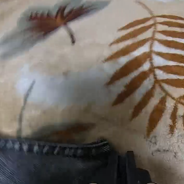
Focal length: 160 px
What's the range from the camera to the point at (133, 20)?
Roughly 15.5 cm.
Along the viewing direction, how far away is the blanket at (158, 66)?
The blanket at (158, 66) sits about 12.4 cm away.
I'd like the distance from the camera to the point at (111, 177).
Roughly 7.2 cm.
Find the distance between the point at (129, 33) and the camera.
14.7 cm or so.
Find the depth of the point at (104, 49).
Close to 14.2 cm.
Of the point at (9, 172) and the point at (55, 128), which one is farther from the camera?
It would be the point at (55, 128).
What's the 3D distance the blanket at (158, 66) to the point at (111, 177)?
Close to 9.5 cm.
Work out how far the point at (129, 33) is from the point at (9, 172).
Around 15.4 cm, point to point.
